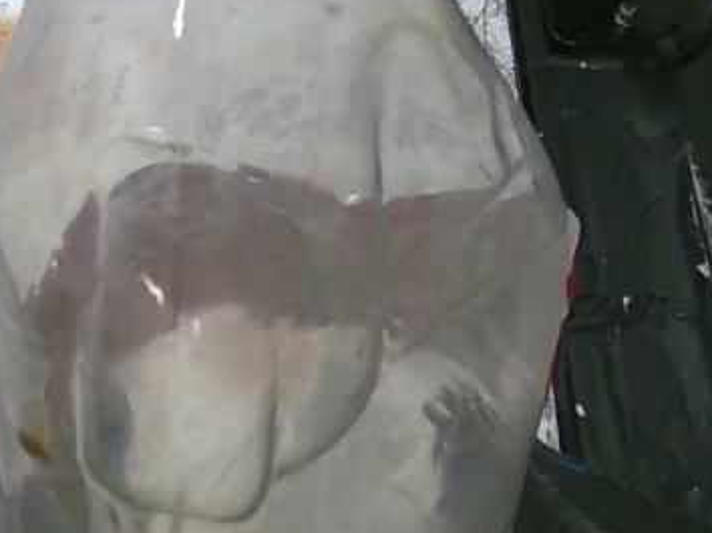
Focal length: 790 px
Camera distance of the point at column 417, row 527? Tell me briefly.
The depth is 80 mm.
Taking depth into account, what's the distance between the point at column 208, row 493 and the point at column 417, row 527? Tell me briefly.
Just about 23 mm.
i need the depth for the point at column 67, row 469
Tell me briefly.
Maybe 74 mm.
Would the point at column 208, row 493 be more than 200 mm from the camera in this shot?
No.
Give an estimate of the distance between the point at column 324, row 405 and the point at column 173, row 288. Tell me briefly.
Straight line: 18 mm.
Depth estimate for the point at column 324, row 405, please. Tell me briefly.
74 mm.
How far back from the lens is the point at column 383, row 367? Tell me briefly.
Maybe 77 mm.
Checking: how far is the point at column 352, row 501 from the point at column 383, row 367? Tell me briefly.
Around 14 mm, point to point.
